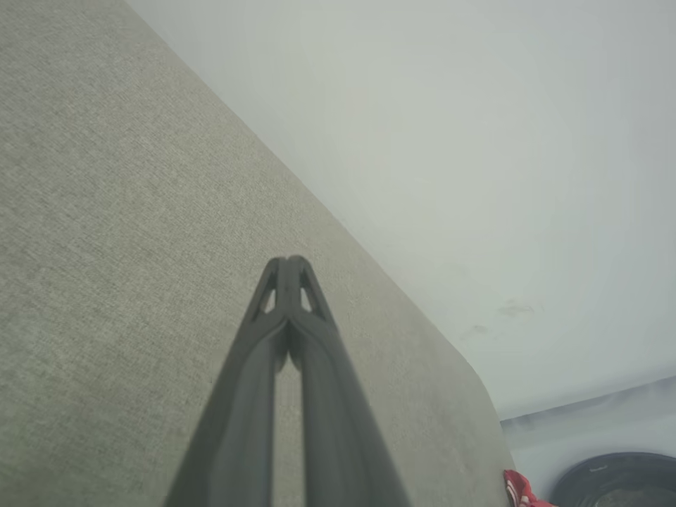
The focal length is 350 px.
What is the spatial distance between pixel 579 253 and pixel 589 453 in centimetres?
64.0

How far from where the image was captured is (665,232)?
722 millimetres

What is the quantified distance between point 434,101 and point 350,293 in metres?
0.378

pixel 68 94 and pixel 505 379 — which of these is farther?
pixel 505 379

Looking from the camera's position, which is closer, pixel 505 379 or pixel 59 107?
pixel 59 107

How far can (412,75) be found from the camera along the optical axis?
54.3 cm

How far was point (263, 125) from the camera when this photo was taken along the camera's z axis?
0.591 meters

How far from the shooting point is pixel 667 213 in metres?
0.693

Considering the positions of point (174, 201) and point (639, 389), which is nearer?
point (174, 201)

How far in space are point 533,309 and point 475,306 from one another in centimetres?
13.2

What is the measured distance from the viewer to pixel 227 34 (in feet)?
1.648

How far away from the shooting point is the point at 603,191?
0.669 metres

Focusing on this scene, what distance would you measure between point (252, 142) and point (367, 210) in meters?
0.359

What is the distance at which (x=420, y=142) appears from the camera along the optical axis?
611 millimetres

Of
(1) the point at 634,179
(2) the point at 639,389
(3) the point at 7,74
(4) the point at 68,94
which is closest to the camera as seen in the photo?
(3) the point at 7,74

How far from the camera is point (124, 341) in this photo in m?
0.162

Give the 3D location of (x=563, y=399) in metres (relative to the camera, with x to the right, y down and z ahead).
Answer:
(0.668, 0.434, 1.096)

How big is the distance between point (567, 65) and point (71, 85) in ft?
2.101

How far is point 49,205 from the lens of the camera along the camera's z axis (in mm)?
159

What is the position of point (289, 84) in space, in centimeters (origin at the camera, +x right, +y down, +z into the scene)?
(-8.0, -27.7, 54.9)

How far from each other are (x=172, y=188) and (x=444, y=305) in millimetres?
746

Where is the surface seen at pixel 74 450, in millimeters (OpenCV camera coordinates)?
(-105, 80, 128)

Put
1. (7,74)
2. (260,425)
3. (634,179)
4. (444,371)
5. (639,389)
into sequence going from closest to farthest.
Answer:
(260,425) → (7,74) → (444,371) → (634,179) → (639,389)
